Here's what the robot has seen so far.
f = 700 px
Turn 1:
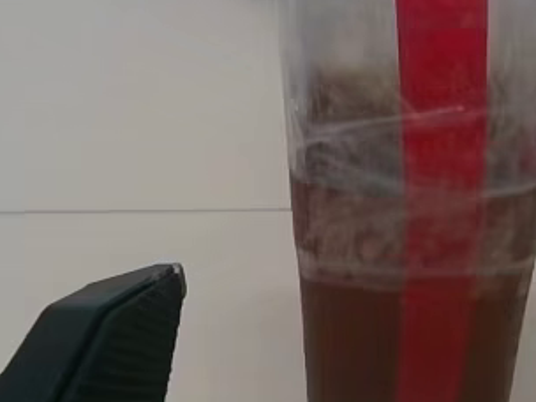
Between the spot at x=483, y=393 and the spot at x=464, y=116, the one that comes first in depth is the spot at x=464, y=116.
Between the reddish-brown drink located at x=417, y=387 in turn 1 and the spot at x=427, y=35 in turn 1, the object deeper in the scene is the reddish-brown drink located at x=417, y=387 in turn 1.
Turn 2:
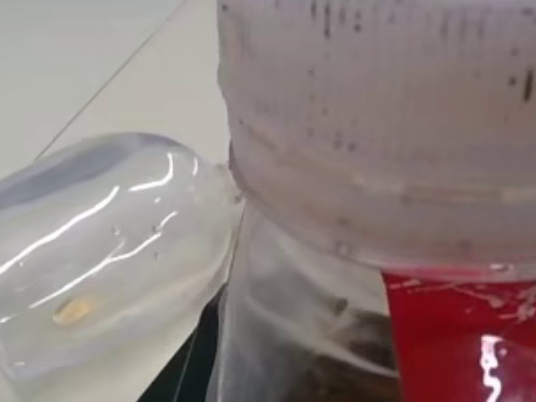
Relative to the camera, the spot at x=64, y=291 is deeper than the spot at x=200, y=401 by 17.2 cm.
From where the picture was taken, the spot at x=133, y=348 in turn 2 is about 25.8 cm away.
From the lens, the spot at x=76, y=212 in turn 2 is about 24.2 cm away.
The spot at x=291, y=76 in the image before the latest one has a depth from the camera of 11.0 cm.
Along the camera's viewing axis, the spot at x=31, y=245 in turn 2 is 23.6 cm out.
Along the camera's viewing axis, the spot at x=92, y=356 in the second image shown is 25.5 cm out.
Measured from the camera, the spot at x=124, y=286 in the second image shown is 24.5 cm away.
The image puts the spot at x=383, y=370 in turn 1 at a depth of 12.9 cm.
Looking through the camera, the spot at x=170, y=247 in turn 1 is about 26.4 cm away.
